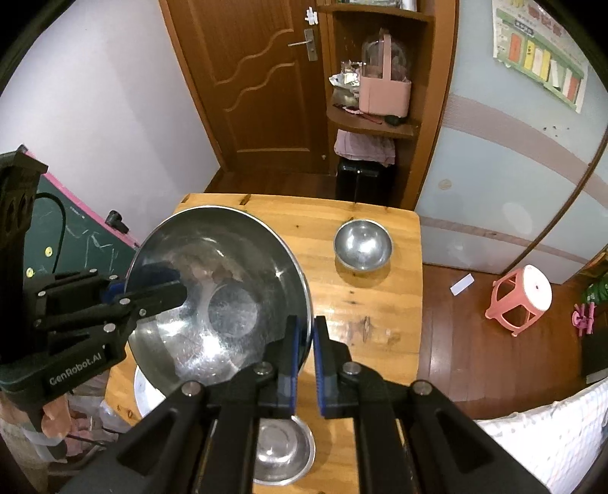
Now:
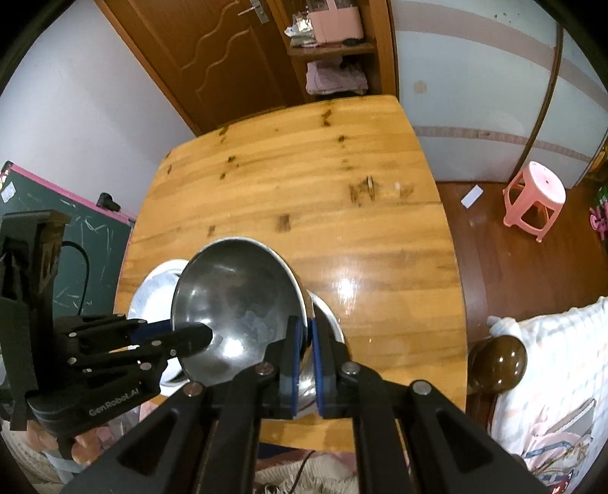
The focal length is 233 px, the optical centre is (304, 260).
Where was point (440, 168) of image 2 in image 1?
[439, 253]
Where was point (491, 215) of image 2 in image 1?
[475, 305]
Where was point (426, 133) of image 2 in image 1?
[436, 225]
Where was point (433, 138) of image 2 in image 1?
[441, 229]
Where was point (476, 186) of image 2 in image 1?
[469, 275]
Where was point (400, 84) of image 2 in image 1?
[426, 178]
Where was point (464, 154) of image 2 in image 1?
[467, 246]
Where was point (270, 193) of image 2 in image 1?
hidden
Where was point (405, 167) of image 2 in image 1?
[402, 312]
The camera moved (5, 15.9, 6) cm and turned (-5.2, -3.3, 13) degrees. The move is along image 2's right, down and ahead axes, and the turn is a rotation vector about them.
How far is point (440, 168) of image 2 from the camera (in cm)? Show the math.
Same point in image 1: (439, 253)
Lens distortion: too large to triangulate
Depth by eye ≈ 89.8 cm
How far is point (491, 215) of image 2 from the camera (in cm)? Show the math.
Same point in image 1: (475, 305)
Lens distortion: too large to triangulate
Depth by eye ≈ 85.4 cm
